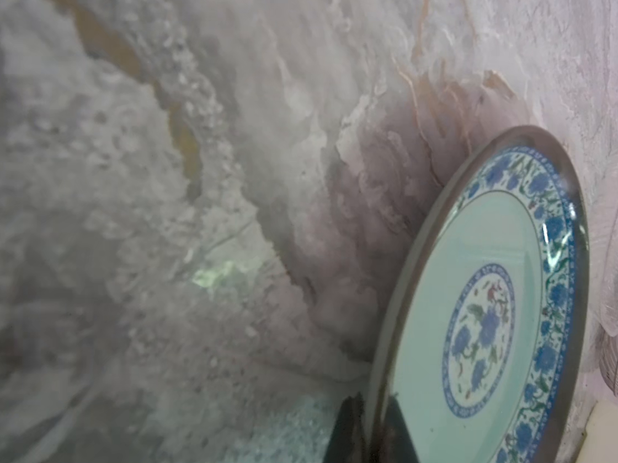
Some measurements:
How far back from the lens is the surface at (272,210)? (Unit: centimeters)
8.6
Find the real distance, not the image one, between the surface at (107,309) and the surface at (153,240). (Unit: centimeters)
1.3
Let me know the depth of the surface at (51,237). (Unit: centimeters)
6.6
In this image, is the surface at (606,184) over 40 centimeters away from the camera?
no
